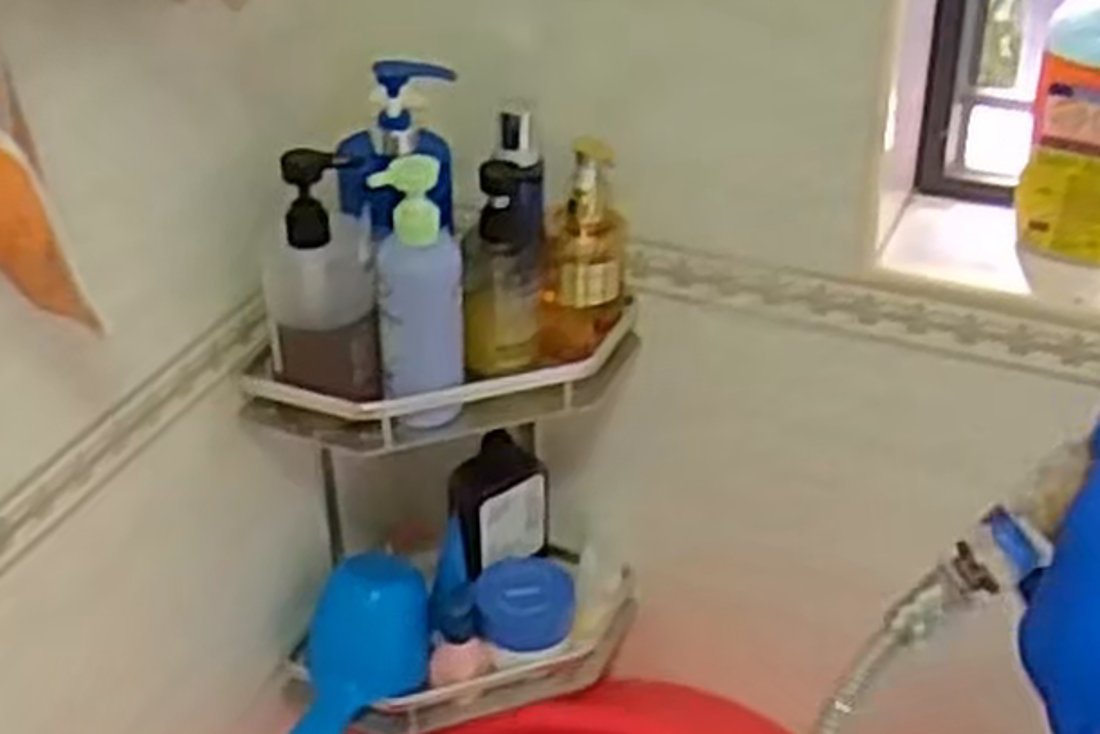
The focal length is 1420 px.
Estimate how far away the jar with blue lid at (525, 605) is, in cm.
122.2
